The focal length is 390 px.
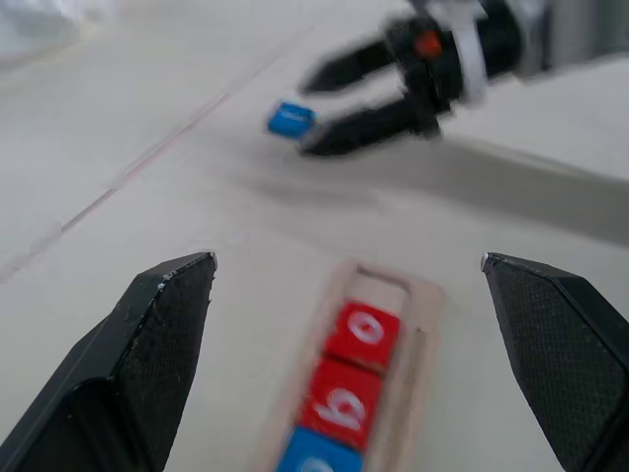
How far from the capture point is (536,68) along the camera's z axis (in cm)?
22.9

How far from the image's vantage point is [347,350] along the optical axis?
0.593 feet

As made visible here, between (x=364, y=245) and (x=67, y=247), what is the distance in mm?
177

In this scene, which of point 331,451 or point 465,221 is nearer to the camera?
point 331,451

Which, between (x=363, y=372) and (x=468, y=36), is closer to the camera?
(x=363, y=372)

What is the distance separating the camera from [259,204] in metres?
0.255

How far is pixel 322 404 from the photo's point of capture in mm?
166

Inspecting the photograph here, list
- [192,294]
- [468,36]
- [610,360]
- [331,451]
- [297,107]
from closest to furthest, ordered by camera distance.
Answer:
[610,360], [192,294], [331,451], [468,36], [297,107]

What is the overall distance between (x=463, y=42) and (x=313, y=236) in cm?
13.6

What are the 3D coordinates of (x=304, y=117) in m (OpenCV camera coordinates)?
(-0.008, -0.093, 0.306)

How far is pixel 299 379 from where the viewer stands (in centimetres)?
18.2

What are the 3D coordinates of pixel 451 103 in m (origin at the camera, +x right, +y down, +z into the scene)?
(0.080, -0.077, 0.226)

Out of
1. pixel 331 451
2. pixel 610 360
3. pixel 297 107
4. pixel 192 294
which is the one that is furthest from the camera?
pixel 297 107

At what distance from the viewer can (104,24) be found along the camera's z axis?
0.436 metres

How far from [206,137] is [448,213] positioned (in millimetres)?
188

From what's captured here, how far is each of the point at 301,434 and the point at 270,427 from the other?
16 mm

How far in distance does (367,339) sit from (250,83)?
267 mm

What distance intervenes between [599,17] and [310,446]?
256 mm

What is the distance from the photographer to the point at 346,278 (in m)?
0.219

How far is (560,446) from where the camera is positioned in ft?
0.228

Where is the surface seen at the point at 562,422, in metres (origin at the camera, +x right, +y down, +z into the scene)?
(0.044, 0.033, 0.069)

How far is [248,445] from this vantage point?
0.532ft
